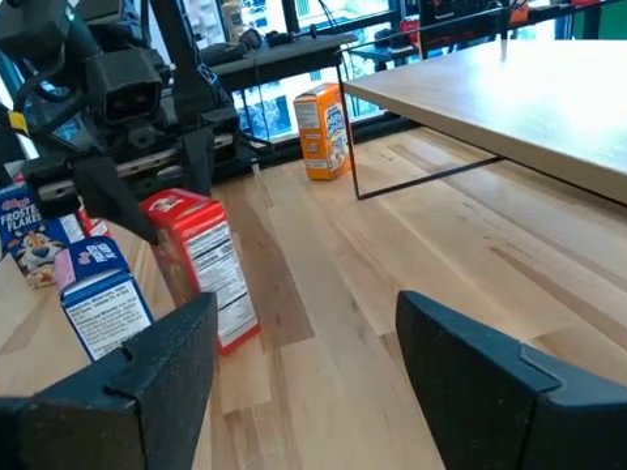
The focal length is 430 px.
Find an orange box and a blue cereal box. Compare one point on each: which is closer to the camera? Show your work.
Orange box: at (318, 105), depth ≈ 57.3 cm
Blue cereal box: at (102, 300), depth ≈ 23.4 cm
Compare the depths: 23.4 < 57.3
Closer to the camera: blue cereal box
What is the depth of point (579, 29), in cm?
262.8
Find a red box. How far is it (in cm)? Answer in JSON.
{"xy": [195, 253], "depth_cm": 29.3}
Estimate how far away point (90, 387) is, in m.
0.061
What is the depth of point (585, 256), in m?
0.349
